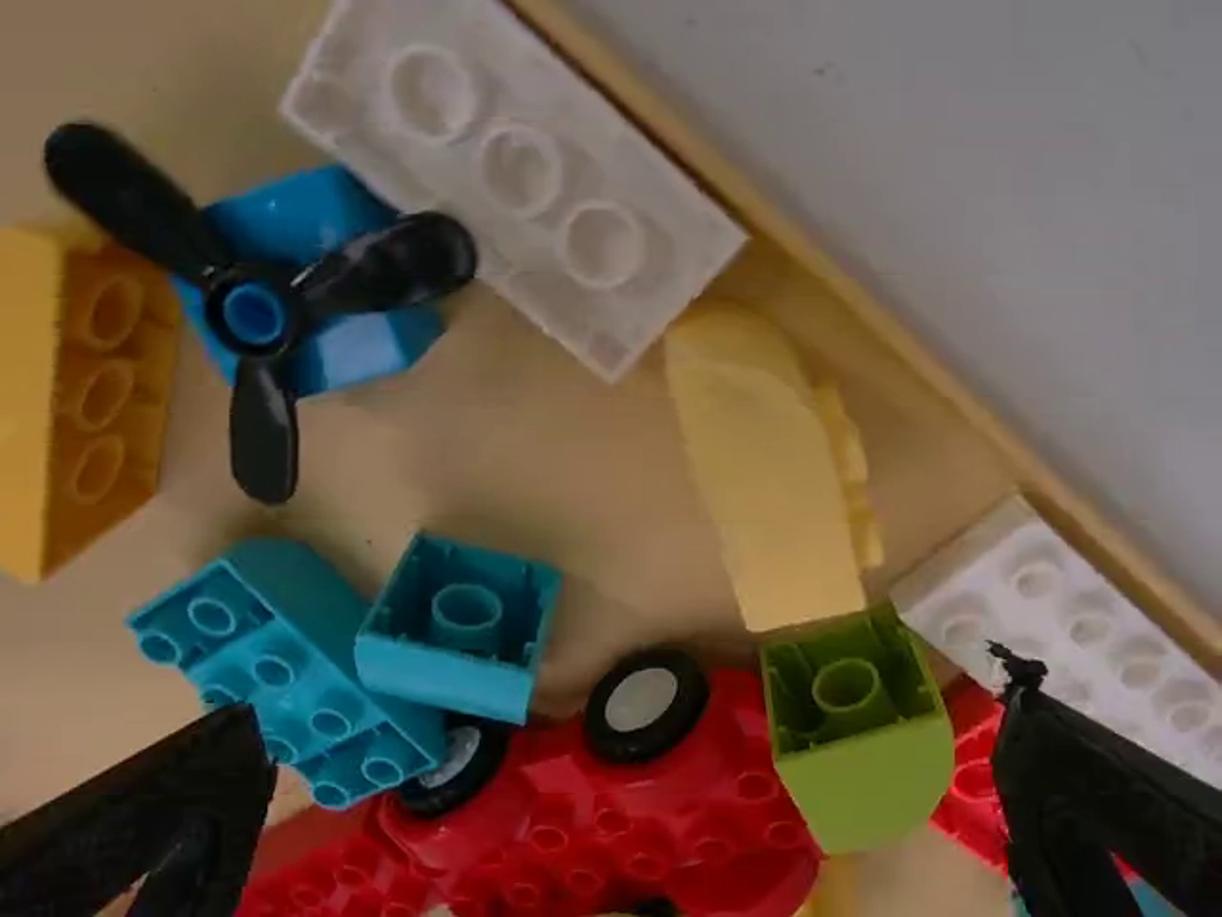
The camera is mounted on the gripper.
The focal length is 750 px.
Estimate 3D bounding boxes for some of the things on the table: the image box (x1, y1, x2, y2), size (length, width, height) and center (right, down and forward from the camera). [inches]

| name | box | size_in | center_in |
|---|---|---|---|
| blue block with propeller | [44, 122, 477, 504] | [2.3, 2.0, 1.1] | [-1.7, -1.1, 4.7] |
| yellow toy piece | [664, 300, 882, 632] | [2.0, 1.0, 1.3] | [1.1, -0.1, 4.9] |

